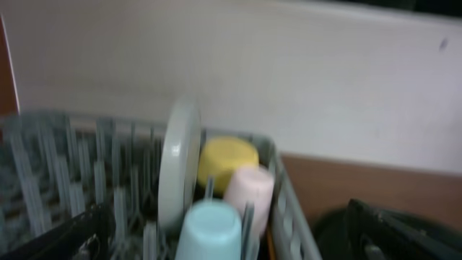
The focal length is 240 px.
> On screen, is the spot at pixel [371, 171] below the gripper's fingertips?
no
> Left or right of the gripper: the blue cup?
left
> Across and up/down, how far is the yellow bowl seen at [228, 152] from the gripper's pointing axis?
left by 0.2 inches / down by 5.3 inches
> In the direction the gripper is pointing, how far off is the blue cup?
3.0 inches
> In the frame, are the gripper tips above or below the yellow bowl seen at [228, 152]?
below
